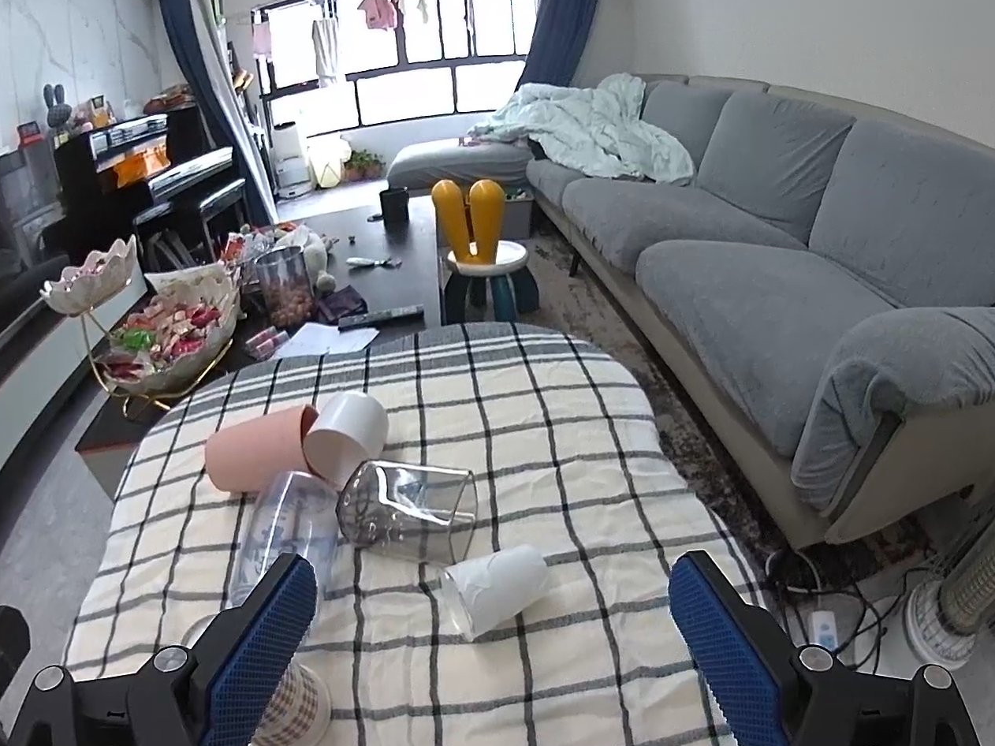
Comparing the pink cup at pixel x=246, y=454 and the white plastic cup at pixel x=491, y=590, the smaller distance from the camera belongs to the white plastic cup.
